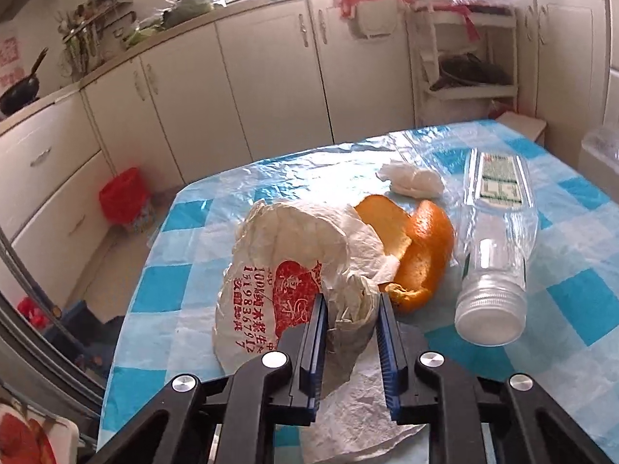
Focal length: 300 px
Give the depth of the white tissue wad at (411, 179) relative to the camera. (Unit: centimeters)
28.0

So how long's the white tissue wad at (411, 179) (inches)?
2.6

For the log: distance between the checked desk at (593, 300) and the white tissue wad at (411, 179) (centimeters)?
19.5

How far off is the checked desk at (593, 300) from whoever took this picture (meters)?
0.153

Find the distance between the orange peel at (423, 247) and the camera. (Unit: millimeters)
174

